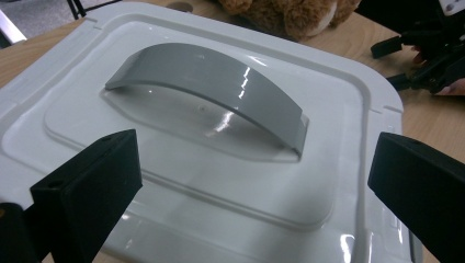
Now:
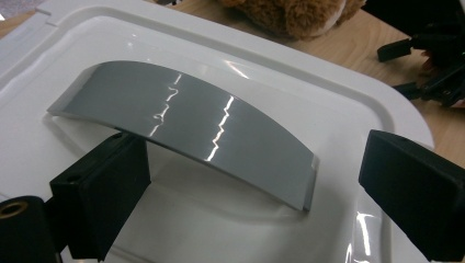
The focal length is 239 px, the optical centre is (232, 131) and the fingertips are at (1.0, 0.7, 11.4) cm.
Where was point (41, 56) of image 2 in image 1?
[91, 51]
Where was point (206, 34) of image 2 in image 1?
[218, 31]
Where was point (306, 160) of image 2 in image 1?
[298, 114]
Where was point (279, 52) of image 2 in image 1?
[277, 43]
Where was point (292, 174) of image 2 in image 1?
[287, 124]
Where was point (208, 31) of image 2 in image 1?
[219, 29]
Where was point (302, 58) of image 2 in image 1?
[295, 47]
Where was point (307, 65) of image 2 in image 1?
[300, 52]
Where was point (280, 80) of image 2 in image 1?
[278, 66]
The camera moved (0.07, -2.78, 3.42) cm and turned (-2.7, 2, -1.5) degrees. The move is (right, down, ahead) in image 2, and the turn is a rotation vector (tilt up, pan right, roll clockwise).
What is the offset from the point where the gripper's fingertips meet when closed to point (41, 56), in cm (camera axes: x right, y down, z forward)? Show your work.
In image 1: (91, 51)
Lens distortion: small
Without the rotation = (91, 51) rotated by (2.7, -2, 1.5) degrees = (79, 32)
Disparity in x = 79 - 41 = 38 px
Pixels from centre = 79 - 232 = -153 px
Depth = (focal length × move right - pixels from centre × move ahead) / disparity = (239 × 0.07 - (-153) × 3.42) / 38 = (16.73 - (-523.26)) / 38 = 539.99 / 38 = 14.2 cm
Right of the camera ≈ -11.5 cm
Down from the camera ≈ -4.5 cm
From the fingertips = (right, down, depth) - fingertips = (-11.5, -4.5, 14.2) - (1.0, 0.7, 11.4) = (-12.5, -5.2, 2.8) cm
Between the fingers? no
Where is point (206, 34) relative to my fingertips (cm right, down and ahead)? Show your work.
In image 1: (218, 31)
Lens distortion: small
Without the rotation = (218, 31) rotated by (2.7, -2, 1.5) degrees = (212, 17)
Disparity in y = 17 - 34 = -17 px
Pixels from centre = 17 - 131 = -114 px
Depth = (focal length × move down - pixels from centre × move ahead) / disparity = (239 × (-2.78) - (-114) × 3.42) / (-17) = (-664.42 - (-389.88)) / (-17) = -274.54 / (-17) = 16.1 cm
Right of the camera = (x - centre x) × depth / focal length = (206 - 232) × 16.1 / 239 = -1.8 cm
Down from the camera = (y - centre y) × depth / focal length = (34 - 131) × 16.1 / 239 = -6.5 cm
From the fingertips = (right, down, depth) - fingertips = (-1.8, -6.5, 16.1) - (1.0, 0.7, 11.4) = (-2.8, -7.2, 4.7) cm
Between the fingers? no
